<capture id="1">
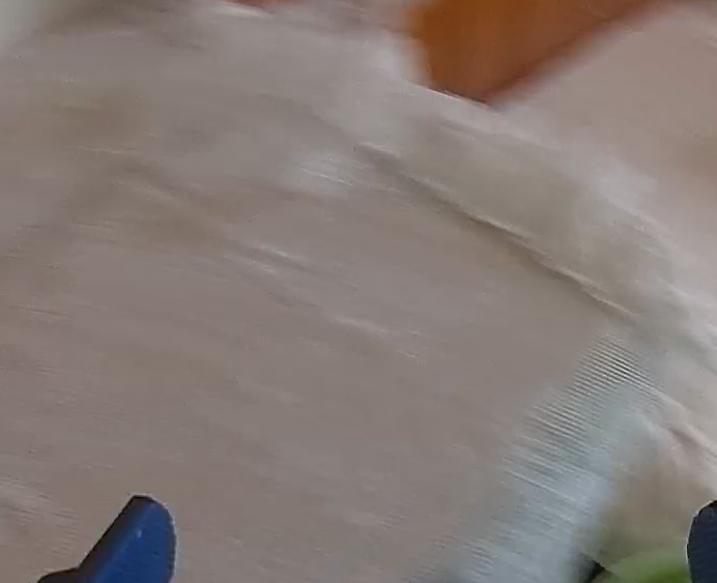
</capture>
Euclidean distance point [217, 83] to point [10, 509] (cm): 30.4
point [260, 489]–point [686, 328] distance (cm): 25.0
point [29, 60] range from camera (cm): 50.6
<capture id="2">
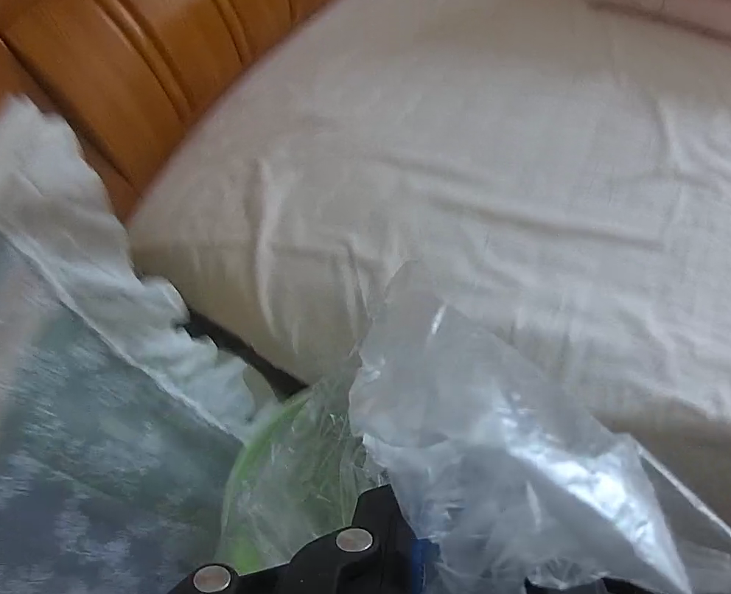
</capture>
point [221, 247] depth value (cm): 59.5
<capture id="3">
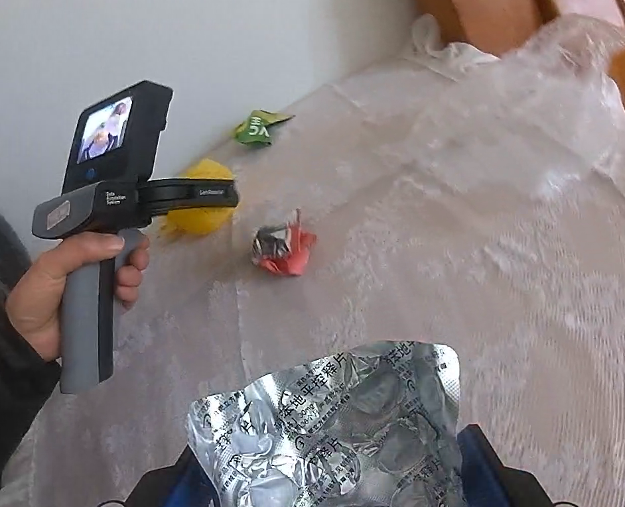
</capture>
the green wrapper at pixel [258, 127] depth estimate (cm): 49.9
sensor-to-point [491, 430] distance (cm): 17.5
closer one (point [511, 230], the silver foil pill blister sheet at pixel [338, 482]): silver foil pill blister sheet at pixel [338, 482]
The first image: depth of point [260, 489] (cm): 26.2
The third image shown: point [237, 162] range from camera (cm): 49.6
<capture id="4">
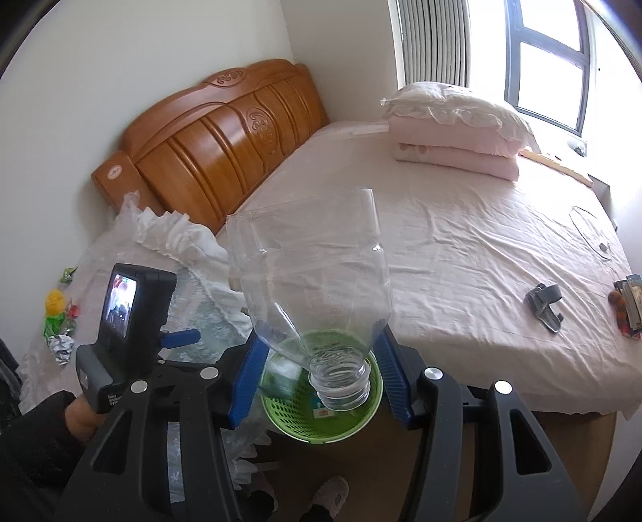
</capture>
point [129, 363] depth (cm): 12.0
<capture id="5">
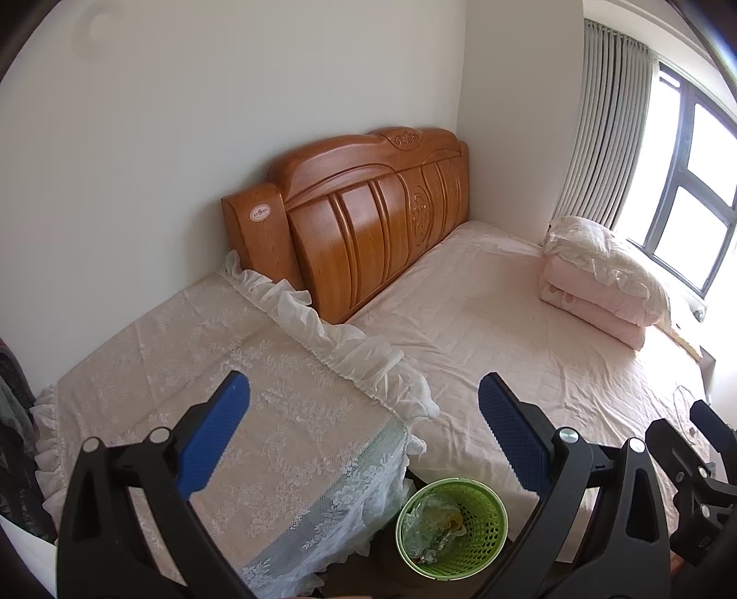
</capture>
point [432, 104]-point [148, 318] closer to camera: point [148, 318]
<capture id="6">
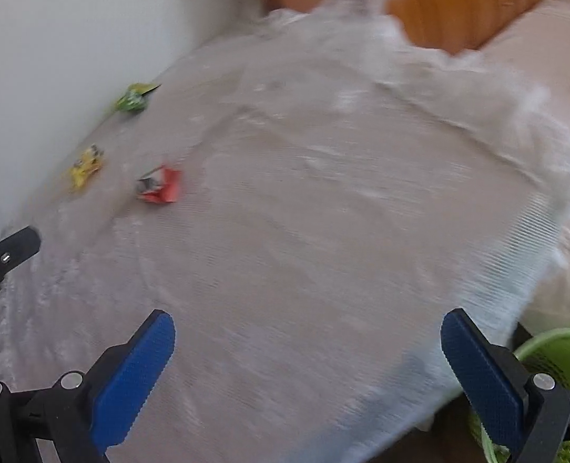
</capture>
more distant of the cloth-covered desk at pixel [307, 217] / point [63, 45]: point [63, 45]
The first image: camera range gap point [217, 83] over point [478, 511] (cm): 16.5
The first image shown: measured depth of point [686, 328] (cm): 33.3
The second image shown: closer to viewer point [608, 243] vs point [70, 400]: point [70, 400]
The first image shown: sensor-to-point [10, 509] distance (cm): 24.8
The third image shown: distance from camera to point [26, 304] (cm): 20.8
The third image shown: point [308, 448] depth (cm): 10.9
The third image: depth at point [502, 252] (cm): 24.4
